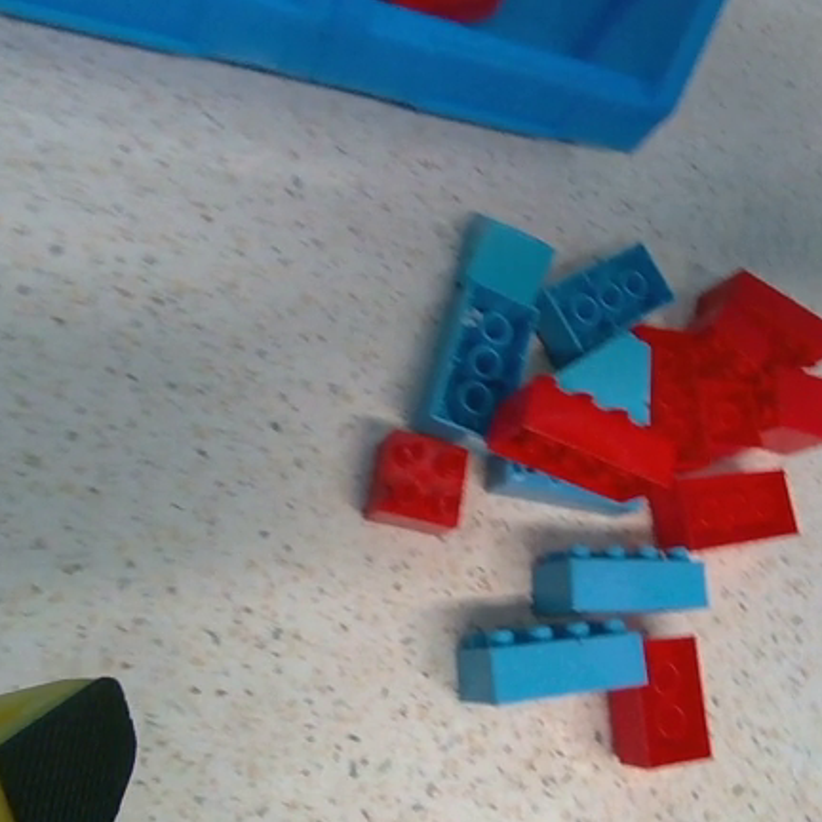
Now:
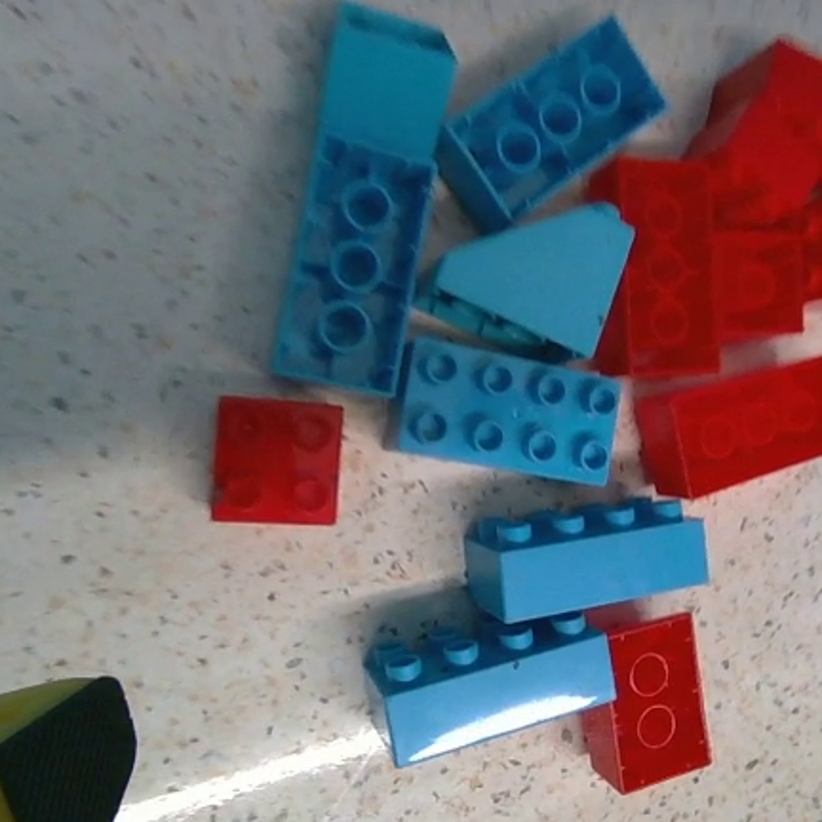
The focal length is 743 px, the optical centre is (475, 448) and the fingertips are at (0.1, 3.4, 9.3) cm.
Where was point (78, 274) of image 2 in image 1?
[300, 347]
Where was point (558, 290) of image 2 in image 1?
[619, 383]
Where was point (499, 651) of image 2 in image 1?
[567, 633]
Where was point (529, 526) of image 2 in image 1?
[587, 547]
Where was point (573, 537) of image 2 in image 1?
[618, 558]
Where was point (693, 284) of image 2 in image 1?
[688, 408]
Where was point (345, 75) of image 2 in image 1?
[487, 247]
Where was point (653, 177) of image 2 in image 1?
[662, 339]
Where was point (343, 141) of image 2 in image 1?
[483, 287]
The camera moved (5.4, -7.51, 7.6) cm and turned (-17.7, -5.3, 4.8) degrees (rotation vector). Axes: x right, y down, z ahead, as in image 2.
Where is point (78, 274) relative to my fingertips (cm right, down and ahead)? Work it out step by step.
Match in image 1: (300, 347)
Lens distortion: small
Without the rotation = (300, 347) rotated by (17.7, 5.3, -4.8) degrees = (340, 113)
Disparity in x = 340 - 78 = 262 px
Pixels from centre = 340 - 475 = -135 px
Depth = (focal length * move right - pixels from centre * move ahead) / disparity = (743 * 5.4 - (-135) * 7.6) / 262 = (4012.2 - (-1026)) / 262 = 5038.2 / 262 = 19.2 cm
Right of the camera = (x - centre x) * depth / focal length = (78 - 475) * 19.2 / 743 = -10.3 cm
Down from the camera = (y - centre y) * depth / focal length = (274 - 448) * 19.2 / 743 = -4.5 cm
From the fingertips = (right, down, depth) - fingertips = (-10.3, -4.5, 19.2) - (0.1, 3.4, 9.3) = (-10.4, -7.9, 9.9) cm
Between the fingers? no
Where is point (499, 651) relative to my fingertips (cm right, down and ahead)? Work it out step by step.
Match in image 1: (567, 633)
Lens distortion: small
Without the rotation = (567, 633) rotated by (17.7, 5.3, -4.8) degrees = (640, 390)
Disparity in y = 390 - 651 = -261 px
Pixels from centre = 390 - 448 = -58 px
Depth = (focal length * move down - pixels from centre * move ahead) / disparity = (743 * (-7.51) - (-58) * 7.6) / (-261) = (-5579.93 - (-440.8)) / (-261) = -5139.13 / (-261) = 19.7 cm
Right of the camera = (x - centre x) * depth / focal length = (499 - 475) * 19.7 / 743 = 0.6 cm
Down from the camera = (y - centre y) * depth / focal length = (651 - 448) * 19.7 / 743 = 5.4 cm
From the fingertips = (right, down, depth) - fingertips = (0.6, 5.4, 19.7) - (0.1, 3.4, 9.3) = (0.5, 2.0, 10.4) cm
Between the fingers? no
